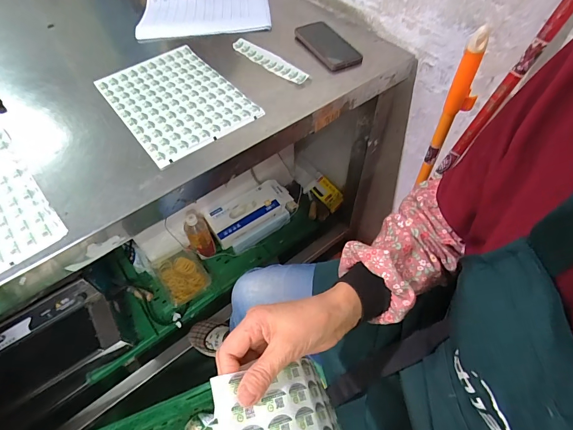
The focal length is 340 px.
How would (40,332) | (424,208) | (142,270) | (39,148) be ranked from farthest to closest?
(142,270)
(40,332)
(39,148)
(424,208)

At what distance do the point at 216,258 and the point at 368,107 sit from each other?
632 mm

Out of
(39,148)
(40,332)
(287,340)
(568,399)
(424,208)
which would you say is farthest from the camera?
(40,332)

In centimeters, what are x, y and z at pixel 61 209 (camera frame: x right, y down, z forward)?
(-31.8, -0.8, 47.3)

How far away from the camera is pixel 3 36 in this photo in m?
0.816

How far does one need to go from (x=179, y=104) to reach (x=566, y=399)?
623 millimetres

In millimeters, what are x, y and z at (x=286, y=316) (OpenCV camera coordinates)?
(0, 92, 305)

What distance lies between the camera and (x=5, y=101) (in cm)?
63.0

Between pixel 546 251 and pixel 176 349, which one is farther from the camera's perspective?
pixel 176 349

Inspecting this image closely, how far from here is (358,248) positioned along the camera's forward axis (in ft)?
1.190

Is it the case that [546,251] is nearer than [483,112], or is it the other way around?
[546,251]

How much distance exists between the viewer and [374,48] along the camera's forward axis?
68.4 centimetres

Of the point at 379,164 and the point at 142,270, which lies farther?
the point at 142,270

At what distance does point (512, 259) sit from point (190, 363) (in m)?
1.066

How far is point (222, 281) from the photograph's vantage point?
3.343 ft

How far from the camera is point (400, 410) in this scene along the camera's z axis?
458mm

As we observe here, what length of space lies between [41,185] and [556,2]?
0.784 meters

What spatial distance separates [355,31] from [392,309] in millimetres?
623

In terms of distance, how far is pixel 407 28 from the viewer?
662 millimetres

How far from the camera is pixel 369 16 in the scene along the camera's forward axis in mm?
720

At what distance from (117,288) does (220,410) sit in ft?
2.764

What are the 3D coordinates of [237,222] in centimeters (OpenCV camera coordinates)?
(-14.9, 2.1, 101.1)

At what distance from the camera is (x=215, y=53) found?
27.17 inches
